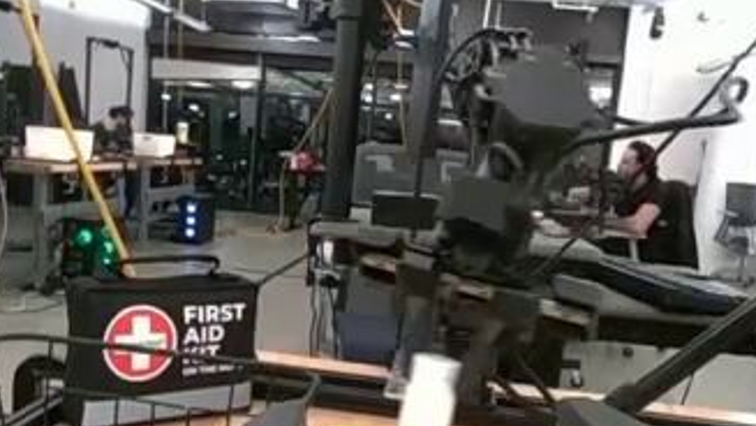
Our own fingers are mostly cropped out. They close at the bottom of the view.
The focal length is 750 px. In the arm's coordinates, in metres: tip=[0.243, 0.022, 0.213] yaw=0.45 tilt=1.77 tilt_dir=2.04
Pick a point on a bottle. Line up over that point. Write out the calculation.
Bottle: at (426, 401)
Spot straight below the gripper: below the image
Offset right in the image: about 0.037 m
Offset up in the image: about 0.369 m
Image right, in the arm's axes = (cos(yaw), sin(yaw)) = (cos(0.45), sin(0.45)) = (0.900, 0.435)
Image up, in the arm's axes = (-sin(yaw), cos(yaw)) = (-0.435, 0.900)
Move = offset right * image right + offset up * image up = 0.037 * (0.900, 0.435) + 0.369 * (-0.435, 0.900) = (-0.127, 0.348) m
Goal = tip + move = (0.243, 0.022) + (-0.127, 0.348) = (0.116, 0.370) m
Length of the move = sqrt((-0.127)^2 + 0.348^2) = 0.370 m
Lined up to begin with (within 0.02 m)? 0.370 >= 0.02, so no
